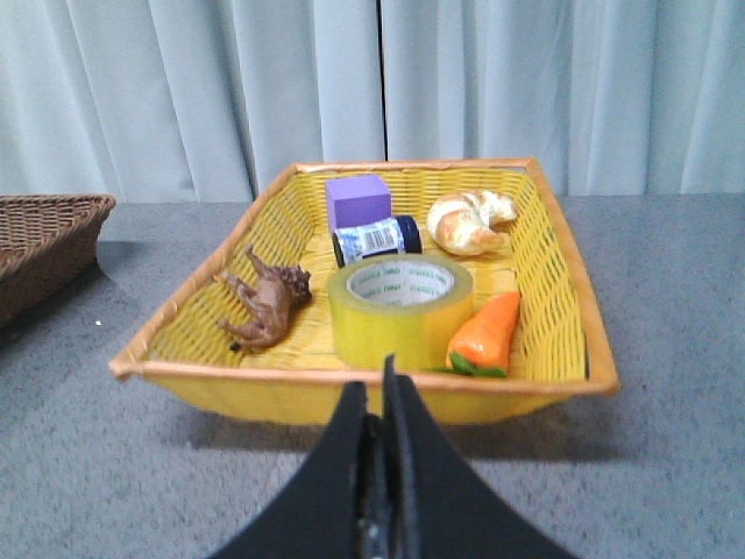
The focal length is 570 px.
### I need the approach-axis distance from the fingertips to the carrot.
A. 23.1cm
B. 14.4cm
A

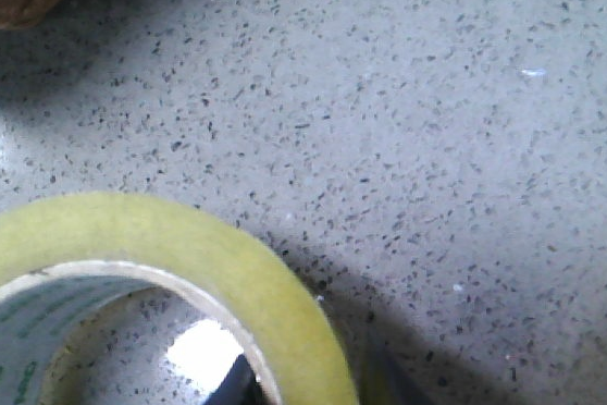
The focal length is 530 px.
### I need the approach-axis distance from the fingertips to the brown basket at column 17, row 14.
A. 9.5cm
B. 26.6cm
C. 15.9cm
A

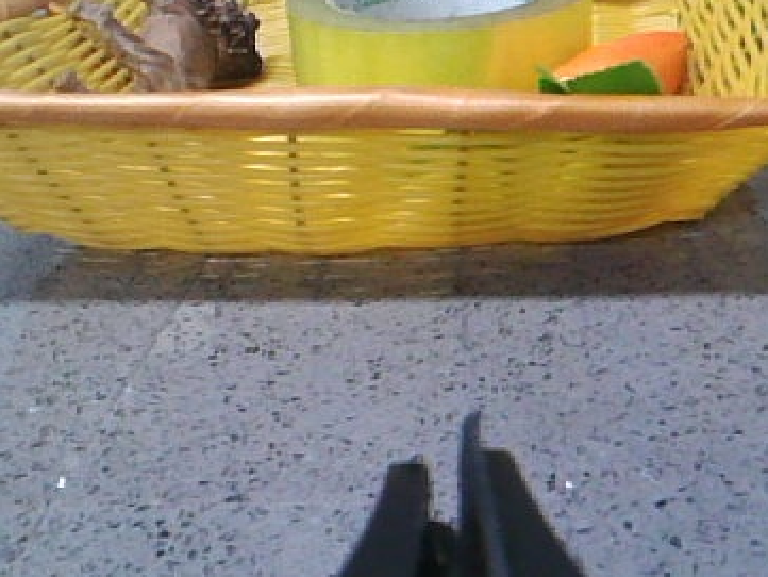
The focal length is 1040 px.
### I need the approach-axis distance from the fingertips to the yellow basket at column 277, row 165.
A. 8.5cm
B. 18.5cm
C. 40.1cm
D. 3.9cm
B

